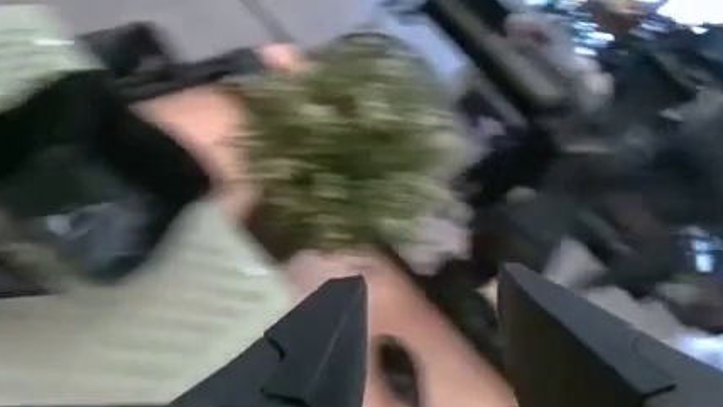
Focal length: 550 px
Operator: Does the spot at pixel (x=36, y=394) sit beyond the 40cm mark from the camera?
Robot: No
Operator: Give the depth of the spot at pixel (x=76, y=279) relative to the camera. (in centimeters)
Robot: About 23.4cm
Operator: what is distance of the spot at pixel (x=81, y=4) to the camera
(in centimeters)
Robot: About 180.3cm
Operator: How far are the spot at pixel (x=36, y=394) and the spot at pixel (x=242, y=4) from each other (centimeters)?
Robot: About 245.2cm
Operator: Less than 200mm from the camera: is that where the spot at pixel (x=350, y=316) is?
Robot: Yes
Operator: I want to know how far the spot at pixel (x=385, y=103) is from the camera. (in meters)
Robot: About 0.384m
